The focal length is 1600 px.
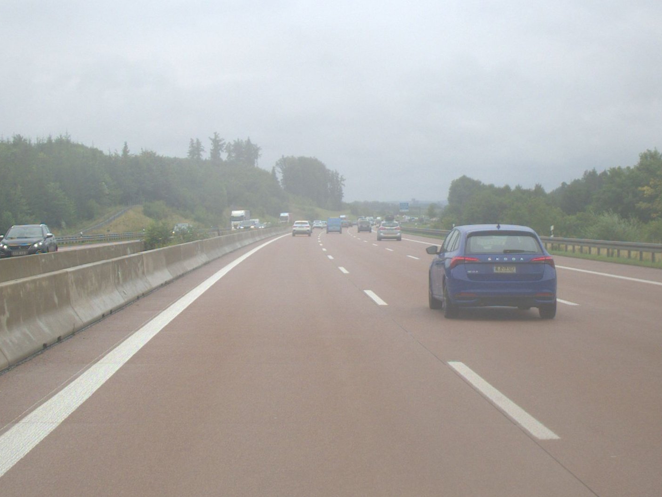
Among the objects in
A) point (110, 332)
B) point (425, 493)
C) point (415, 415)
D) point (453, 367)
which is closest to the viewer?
point (425, 493)

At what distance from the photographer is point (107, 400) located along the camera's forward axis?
13.6m

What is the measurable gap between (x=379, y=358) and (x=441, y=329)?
4.81 meters

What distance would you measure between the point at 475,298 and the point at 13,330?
841 centimetres

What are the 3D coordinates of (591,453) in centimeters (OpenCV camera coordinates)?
(173, 136, 1072)

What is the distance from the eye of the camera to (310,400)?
45.4ft

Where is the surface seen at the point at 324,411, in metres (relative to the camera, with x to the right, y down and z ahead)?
(-0.05, 1.31, 12.98)

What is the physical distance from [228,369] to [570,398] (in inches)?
159

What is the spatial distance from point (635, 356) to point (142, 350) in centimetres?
572

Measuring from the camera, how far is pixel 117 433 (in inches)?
457

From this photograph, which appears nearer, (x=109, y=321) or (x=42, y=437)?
(x=42, y=437)

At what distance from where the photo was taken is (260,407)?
13.2 m

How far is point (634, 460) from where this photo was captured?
412 inches

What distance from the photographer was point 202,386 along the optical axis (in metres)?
14.9

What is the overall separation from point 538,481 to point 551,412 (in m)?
3.53

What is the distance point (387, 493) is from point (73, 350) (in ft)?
33.4

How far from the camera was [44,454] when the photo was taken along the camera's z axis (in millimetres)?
10560

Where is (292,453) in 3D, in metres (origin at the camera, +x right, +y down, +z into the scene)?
(-0.26, 1.35, 10.66)

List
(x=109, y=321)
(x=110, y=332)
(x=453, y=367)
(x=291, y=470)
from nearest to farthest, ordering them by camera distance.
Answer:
1. (x=291, y=470)
2. (x=453, y=367)
3. (x=110, y=332)
4. (x=109, y=321)

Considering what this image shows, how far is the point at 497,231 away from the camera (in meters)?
23.5

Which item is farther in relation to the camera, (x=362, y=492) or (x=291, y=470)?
(x=291, y=470)

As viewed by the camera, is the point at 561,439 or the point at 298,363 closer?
the point at 561,439

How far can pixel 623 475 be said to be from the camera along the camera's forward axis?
9870mm
